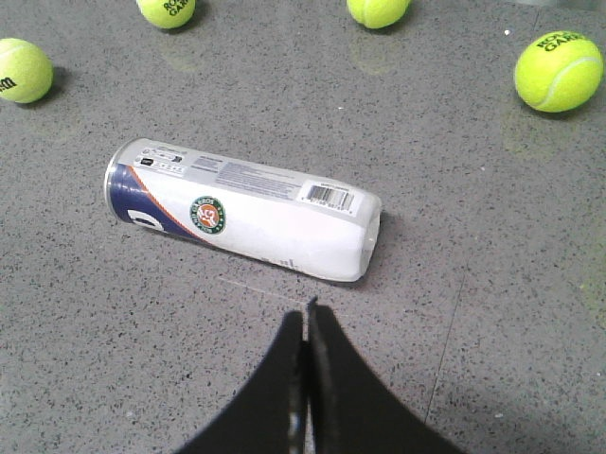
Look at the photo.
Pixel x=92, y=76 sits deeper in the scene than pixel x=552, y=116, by 0.11m.
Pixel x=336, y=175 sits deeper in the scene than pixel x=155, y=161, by 0.06m.
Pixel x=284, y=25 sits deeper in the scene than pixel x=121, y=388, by 0.21m.
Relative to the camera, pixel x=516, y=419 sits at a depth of 0.30m.
